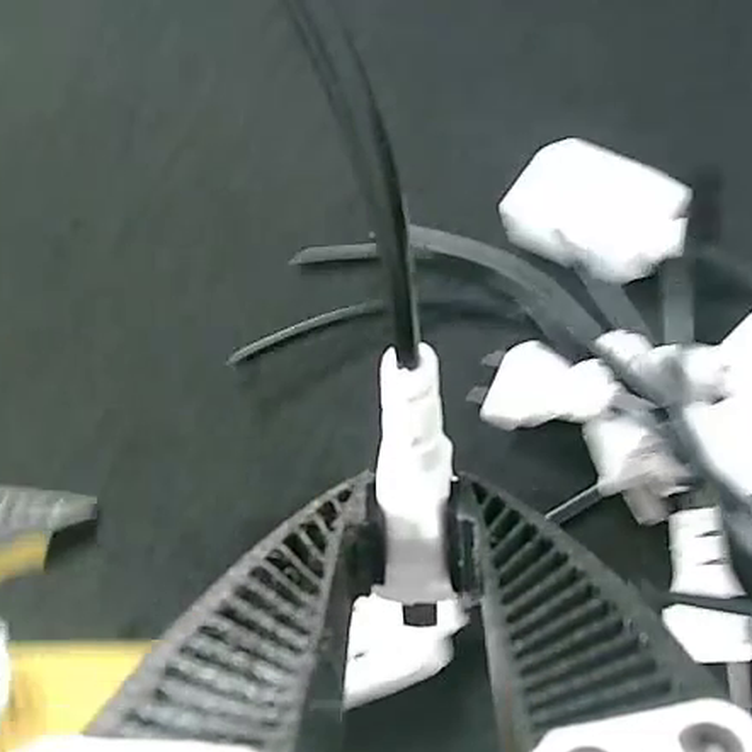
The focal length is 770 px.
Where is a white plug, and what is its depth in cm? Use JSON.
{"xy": [415, 450], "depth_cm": 12.5}
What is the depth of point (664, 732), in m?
0.08
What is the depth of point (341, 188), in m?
0.31
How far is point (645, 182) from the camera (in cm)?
25.1
